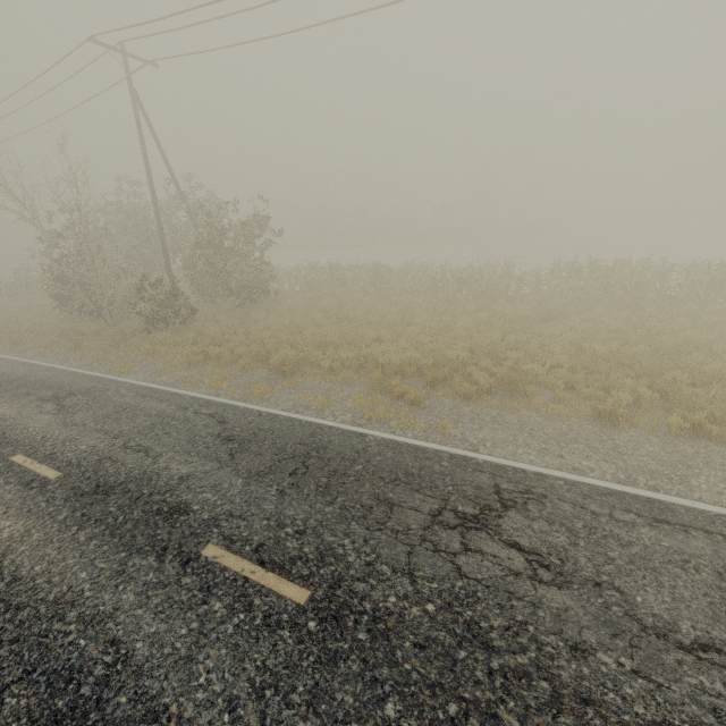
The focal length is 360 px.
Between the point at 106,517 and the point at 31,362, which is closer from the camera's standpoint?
the point at 106,517

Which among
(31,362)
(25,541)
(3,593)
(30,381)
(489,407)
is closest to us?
(3,593)

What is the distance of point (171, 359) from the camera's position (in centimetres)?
1341

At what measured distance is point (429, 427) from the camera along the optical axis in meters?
8.01

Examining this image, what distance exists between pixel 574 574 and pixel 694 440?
464 centimetres

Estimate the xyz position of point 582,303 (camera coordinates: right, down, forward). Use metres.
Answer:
(9.21, -2.50, 15.23)

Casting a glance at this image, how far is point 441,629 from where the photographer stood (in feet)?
12.8

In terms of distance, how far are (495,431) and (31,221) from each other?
20.8 m

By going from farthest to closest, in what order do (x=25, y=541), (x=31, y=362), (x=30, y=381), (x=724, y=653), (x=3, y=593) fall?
(x=31, y=362) > (x=30, y=381) > (x=25, y=541) > (x=3, y=593) > (x=724, y=653)

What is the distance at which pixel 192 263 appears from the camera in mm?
20203

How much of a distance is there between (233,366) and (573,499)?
1044 cm

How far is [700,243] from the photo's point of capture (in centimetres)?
3241

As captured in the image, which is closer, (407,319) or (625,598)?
(625,598)

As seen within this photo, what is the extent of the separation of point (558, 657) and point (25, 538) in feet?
24.3

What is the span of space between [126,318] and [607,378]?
2087 cm

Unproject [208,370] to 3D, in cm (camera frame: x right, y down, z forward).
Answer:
(-519, 25, 1216)

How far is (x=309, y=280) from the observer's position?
23.3 meters

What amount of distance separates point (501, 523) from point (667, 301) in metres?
13.5

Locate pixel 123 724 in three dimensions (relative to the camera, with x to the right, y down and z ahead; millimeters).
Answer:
(-2237, 3369, 3385)

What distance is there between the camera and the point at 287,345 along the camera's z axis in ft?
44.3

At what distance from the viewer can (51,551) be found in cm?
530

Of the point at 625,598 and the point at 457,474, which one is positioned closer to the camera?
the point at 625,598

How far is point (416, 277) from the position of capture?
2238 cm
